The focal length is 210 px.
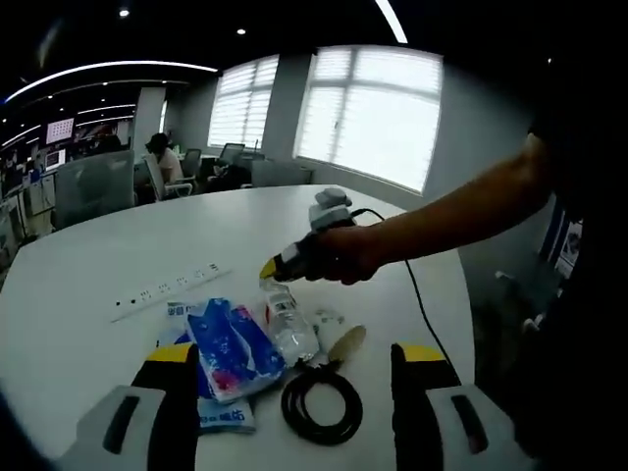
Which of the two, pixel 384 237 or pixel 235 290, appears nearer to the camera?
pixel 384 237

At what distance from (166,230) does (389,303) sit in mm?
656

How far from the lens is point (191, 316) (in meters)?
0.28

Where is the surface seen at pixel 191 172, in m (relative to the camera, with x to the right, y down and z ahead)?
(-1.372, -0.922, 2.097)

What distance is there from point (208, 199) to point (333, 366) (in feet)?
2.71

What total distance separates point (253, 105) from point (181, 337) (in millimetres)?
3857

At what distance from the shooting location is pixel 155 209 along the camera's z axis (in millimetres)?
671

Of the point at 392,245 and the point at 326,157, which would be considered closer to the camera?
the point at 392,245

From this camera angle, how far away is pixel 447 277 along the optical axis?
1.853 ft

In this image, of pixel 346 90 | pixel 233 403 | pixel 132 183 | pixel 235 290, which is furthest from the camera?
pixel 346 90

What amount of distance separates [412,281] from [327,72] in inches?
114.54

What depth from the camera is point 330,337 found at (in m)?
0.32

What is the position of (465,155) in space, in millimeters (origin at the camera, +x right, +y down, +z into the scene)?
(1518, -899, 1410)

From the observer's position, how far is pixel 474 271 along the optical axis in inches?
61.76

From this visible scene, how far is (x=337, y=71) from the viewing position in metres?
1.96

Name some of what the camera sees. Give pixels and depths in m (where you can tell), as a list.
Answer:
- coiled black cable [320,406]
- bottle [291,330]
- white power strip [167,292]: 0.335 m
- blue-and-white packet [231,351]: 0.235 m

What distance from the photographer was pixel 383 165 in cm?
211.7

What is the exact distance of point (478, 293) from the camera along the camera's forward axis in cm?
157.6
